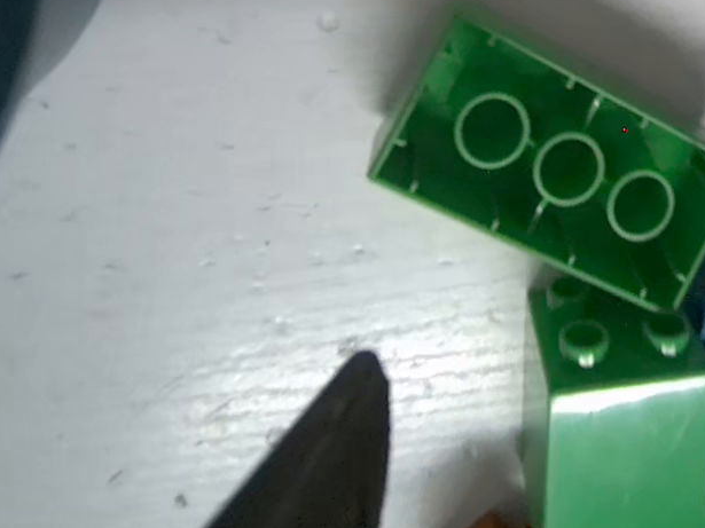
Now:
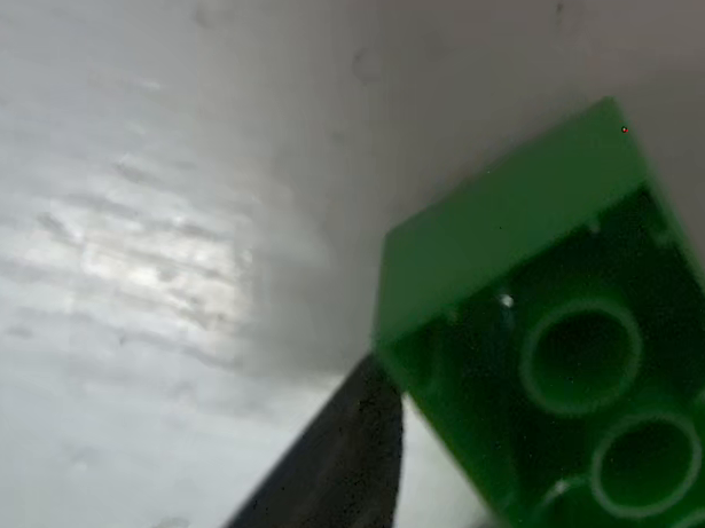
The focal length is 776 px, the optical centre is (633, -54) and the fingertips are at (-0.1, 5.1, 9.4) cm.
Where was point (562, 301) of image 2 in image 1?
[464, 105]
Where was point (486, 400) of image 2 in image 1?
[460, 180]
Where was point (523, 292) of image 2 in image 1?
[447, 111]
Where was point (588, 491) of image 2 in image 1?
[548, 202]
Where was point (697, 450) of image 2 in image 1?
[594, 146]
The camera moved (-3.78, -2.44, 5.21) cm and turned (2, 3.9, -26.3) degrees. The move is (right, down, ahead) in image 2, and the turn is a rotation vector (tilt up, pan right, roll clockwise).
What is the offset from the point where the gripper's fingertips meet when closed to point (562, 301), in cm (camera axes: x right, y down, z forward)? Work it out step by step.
Same point in image 1: (464, 105)
Lens distortion: small
With the camera's turn undone = (464, 105) rotated by (-2, -3.9, 26.3) degrees = (347, 30)
Disparity in y = 30 - 301 = -271 px
Pixels from centre = 30 - (-54) = 84 px
Depth = (focal length * move down - pixels from centre * move ahead) / disparity = (776 * (-2.44) - 84 * 5.21) / (-271) = (-1893.44 - 437.64) / (-271) = -2331.08 / (-271) = 8.6 cm
Right of the camera: about -0.8 cm
Down from the camera: about 3.7 cm
Offset = (right, down, depth) - fingertips = (-0.8, 3.7, 8.6) - (-0.1, 5.1, 9.4) = (-0.7, -1.4, -0.8) cm
Would the fingertips close on that exact spot? maybe
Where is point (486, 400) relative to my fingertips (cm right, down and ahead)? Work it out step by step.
Same point in image 1: (460, 180)
Lens distortion: small
With the camera's turn undone = (460, 180) rotated by (-2, -3.9, 26.3) degrees = (308, 98)
Disparity in y = 98 - 400 = -302 px
Pixels from centre = 98 - (-54) = 152 px
Depth = (focal length * move down - pixels from centre * move ahead) / disparity = (776 * (-2.44) - 152 * 5.21) / (-302) = (-1893.44 - 791.92) / (-302) = -2685.36 / (-302) = 8.9 cm
Right of the camera: about -1.7 cm
Down from the camera: about 4.9 cm
Offset = (right, down, depth) - fingertips = (-1.7, 4.9, 8.9) - (-0.1, 5.1, 9.4) = (-1.6, -0.2, -0.5) cm
Would the fingertips close on that exact spot? yes
